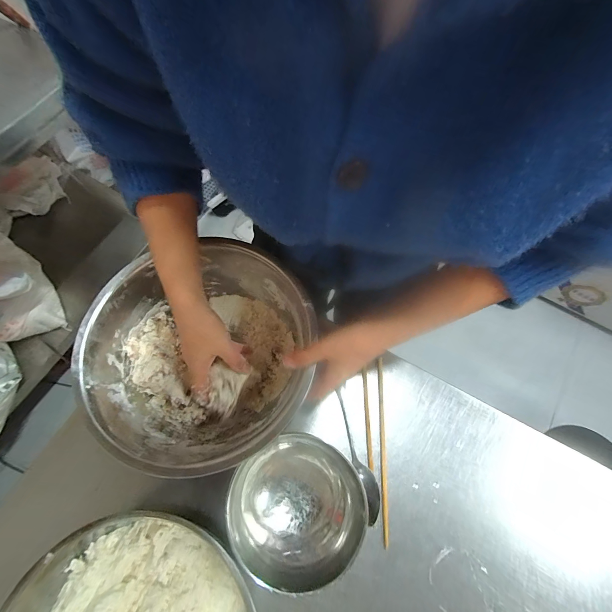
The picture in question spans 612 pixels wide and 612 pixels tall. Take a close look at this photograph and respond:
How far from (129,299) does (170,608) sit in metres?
0.354

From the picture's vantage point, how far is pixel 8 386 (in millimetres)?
948

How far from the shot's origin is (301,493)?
37.9 centimetres

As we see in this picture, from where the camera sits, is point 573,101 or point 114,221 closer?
point 573,101

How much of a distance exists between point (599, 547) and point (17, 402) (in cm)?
148.7

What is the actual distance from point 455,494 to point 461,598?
0.353 ft

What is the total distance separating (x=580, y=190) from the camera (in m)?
0.144

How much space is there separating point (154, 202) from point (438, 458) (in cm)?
46.8

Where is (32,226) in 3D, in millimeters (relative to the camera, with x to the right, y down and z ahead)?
(-1117, -324, 1211)

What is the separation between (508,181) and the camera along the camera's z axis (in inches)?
5.80

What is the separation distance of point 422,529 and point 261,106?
48.1cm

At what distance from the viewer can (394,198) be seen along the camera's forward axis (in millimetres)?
183

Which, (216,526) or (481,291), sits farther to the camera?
(216,526)

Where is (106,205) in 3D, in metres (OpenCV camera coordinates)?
(-0.974, -0.490, 1.449)

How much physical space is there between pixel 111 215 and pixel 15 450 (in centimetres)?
105.4

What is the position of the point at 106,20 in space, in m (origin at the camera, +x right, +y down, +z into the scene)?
(-0.124, -0.177, 0.184)

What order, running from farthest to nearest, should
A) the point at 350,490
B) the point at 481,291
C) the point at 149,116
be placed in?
the point at 350,490 → the point at 481,291 → the point at 149,116

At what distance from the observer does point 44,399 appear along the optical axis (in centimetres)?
114.2

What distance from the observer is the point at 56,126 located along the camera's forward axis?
2.389ft

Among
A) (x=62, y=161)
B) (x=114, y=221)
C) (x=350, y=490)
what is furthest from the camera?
(x=114, y=221)

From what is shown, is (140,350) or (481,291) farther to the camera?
(140,350)

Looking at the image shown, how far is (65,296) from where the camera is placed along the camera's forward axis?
1.083m

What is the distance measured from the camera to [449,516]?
0.380m
